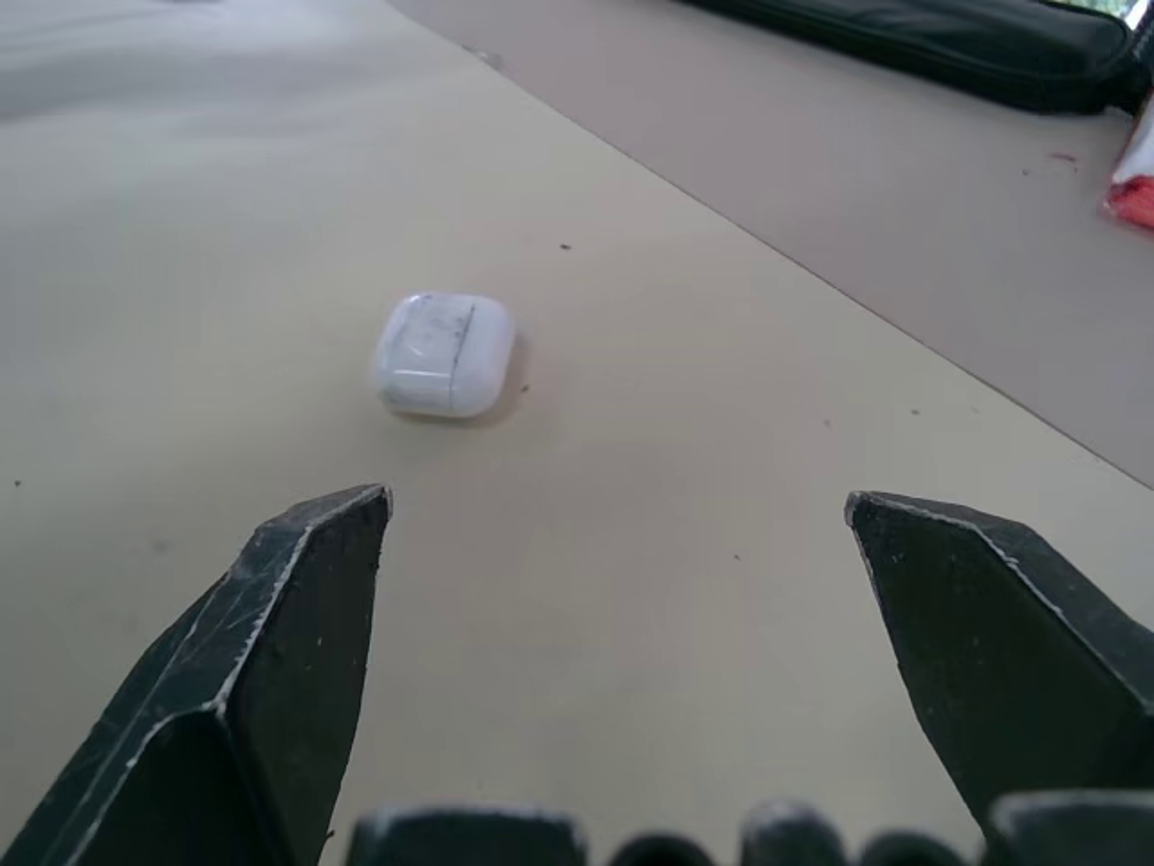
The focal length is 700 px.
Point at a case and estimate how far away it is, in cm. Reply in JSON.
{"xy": [444, 354], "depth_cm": 21.3}
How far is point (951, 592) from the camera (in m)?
0.08
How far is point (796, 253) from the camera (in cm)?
30.4
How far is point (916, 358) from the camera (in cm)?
26.0
